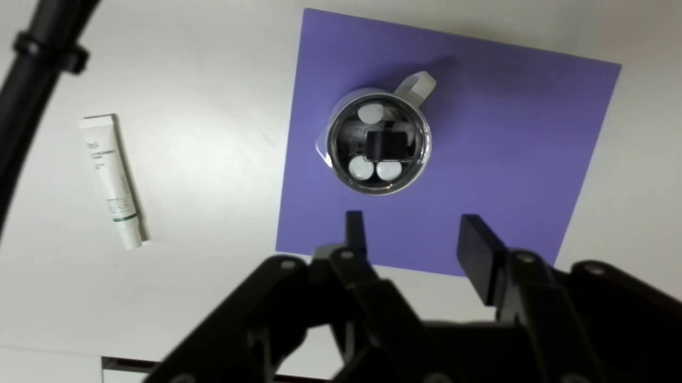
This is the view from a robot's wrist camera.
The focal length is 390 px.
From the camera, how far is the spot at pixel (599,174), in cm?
43.4

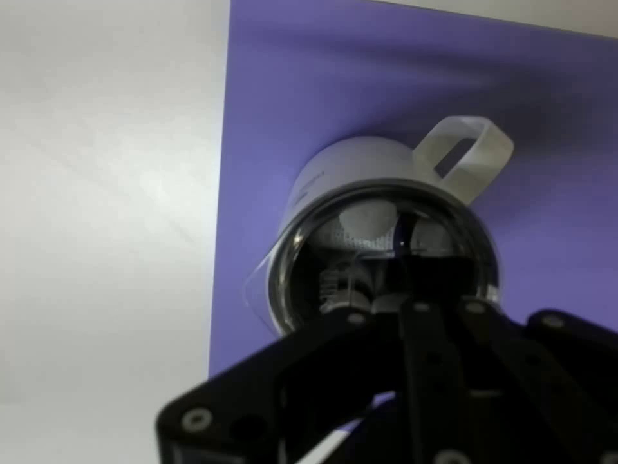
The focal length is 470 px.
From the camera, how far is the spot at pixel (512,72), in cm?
23.3

